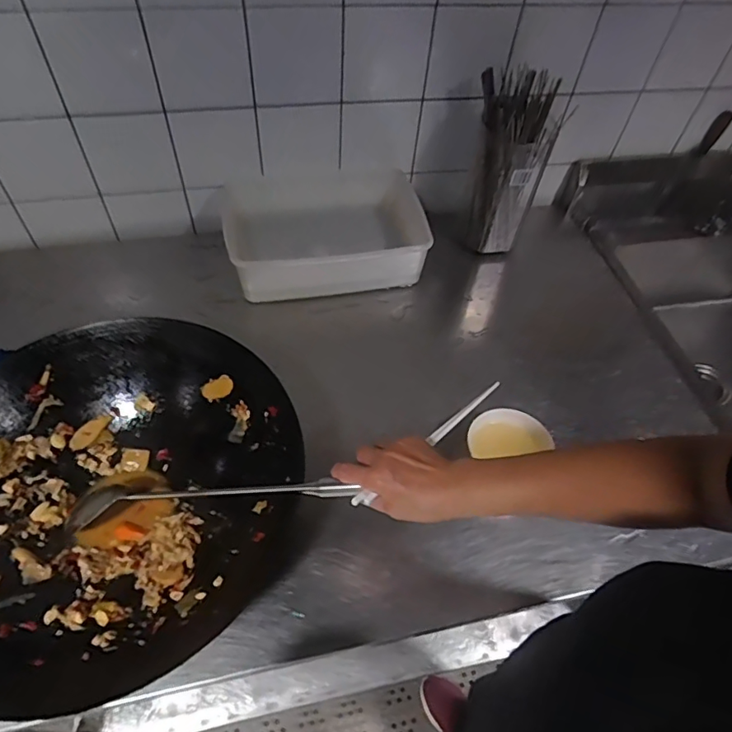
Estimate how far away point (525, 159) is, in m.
0.786
